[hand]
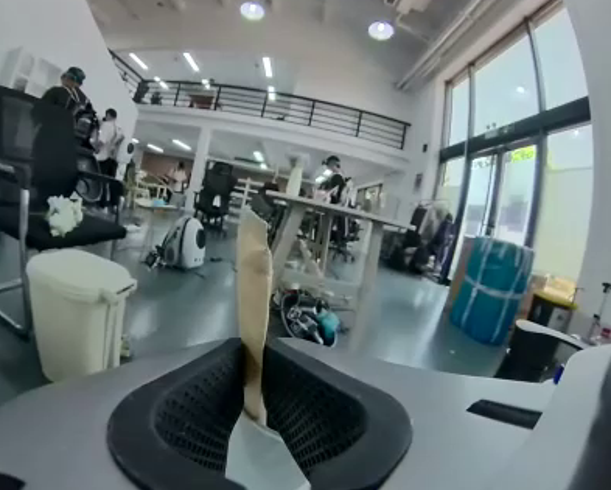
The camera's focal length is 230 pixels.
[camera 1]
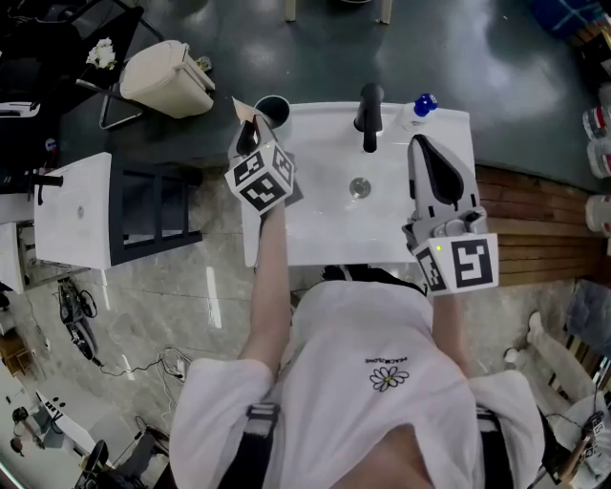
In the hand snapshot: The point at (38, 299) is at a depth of 35.1 cm.
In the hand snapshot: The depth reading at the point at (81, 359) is 42.0 cm.
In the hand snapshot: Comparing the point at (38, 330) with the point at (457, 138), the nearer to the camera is the point at (38, 330).
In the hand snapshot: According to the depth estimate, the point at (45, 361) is 39.4 cm from the camera.
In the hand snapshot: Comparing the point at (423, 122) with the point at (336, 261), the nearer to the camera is the point at (336, 261).
